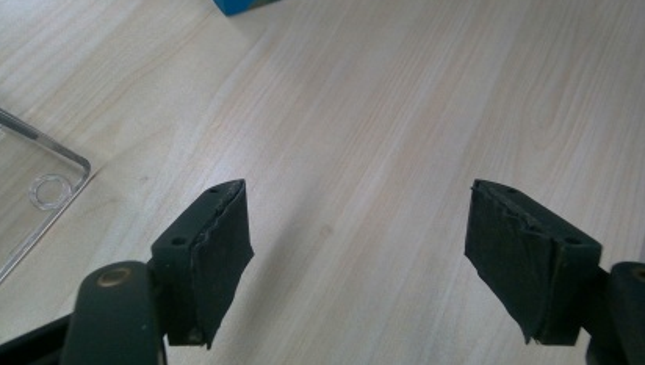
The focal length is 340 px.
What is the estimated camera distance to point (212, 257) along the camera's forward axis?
0.240ft

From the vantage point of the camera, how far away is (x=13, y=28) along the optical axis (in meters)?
0.16

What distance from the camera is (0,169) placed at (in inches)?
5.68

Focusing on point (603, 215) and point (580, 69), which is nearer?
point (603, 215)

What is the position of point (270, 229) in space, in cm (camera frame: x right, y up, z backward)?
(-2.4, -2.1, -15.4)

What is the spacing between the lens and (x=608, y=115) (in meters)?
0.20

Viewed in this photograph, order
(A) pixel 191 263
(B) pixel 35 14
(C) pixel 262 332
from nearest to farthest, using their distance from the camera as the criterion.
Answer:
1. (A) pixel 191 263
2. (C) pixel 262 332
3. (B) pixel 35 14

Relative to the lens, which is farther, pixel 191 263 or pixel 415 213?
pixel 415 213

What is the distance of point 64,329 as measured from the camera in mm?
61

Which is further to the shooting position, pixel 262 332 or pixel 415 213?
pixel 415 213

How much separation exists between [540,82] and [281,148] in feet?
0.52

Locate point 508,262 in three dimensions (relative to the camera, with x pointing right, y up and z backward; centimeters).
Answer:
(3.9, -1.7, -7.1)

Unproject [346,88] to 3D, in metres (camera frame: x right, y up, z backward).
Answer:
(0.013, 0.049, -0.178)

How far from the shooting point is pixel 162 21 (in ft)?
0.57

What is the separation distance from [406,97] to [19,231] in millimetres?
186

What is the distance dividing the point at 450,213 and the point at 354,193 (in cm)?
4.9

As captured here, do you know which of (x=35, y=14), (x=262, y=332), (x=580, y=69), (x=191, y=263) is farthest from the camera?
(x=580, y=69)

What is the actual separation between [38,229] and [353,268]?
0.439 feet

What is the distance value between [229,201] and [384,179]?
0.10 m

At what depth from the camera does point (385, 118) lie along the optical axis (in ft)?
0.58

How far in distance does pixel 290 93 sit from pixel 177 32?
0.07 metres

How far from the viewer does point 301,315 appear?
0.15 metres

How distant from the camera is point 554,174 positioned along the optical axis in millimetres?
182
